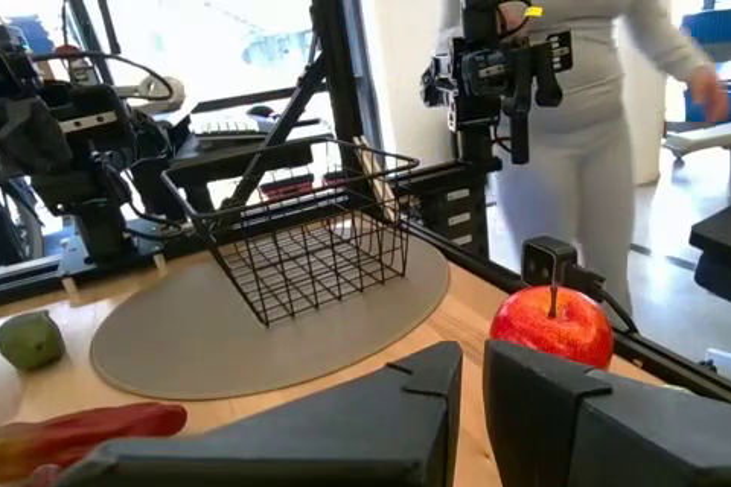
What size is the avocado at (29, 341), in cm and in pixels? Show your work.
Physical span ~ 5.0 cm
Endpoints: (20, 316), (39, 367)
Span in the image = sqrt((39 - 20)**2 + (367 - 316)**2) = 54 px
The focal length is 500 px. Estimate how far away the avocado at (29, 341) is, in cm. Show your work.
Depth = focal length * physical span / span in the image = 500 * 5.0 / 54 = 46.3 cm
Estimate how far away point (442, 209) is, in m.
0.879
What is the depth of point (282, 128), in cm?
71.4
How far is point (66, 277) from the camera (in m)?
0.621
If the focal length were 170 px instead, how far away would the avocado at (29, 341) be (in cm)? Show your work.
Depth = focal length * physical span / span in the image = 170 * 5.0 / 54 = 15.7 cm
